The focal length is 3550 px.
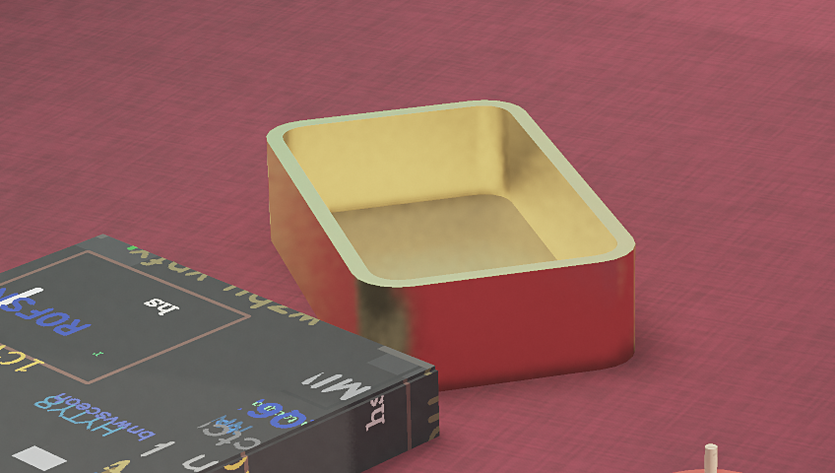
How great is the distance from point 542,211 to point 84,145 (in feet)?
0.533

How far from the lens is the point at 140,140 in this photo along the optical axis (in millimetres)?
1076

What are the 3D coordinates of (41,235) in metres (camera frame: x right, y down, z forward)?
(-0.107, 0.000, 1.010)

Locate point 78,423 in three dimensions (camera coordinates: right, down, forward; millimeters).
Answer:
(-81, 45, 852)

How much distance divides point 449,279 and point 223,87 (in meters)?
0.237

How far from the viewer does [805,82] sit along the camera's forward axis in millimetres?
1109

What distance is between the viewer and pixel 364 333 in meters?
0.904

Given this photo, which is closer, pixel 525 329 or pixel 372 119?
pixel 525 329

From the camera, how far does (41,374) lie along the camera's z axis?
87.8 cm

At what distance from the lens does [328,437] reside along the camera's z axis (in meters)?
0.855

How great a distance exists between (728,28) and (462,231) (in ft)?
0.639

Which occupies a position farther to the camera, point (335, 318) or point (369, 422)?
point (335, 318)

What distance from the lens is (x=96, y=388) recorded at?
87.0 cm

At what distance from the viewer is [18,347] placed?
35.17 inches

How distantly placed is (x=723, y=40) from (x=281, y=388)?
0.324m

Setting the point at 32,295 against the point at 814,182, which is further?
the point at 814,182

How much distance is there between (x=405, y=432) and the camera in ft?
2.869
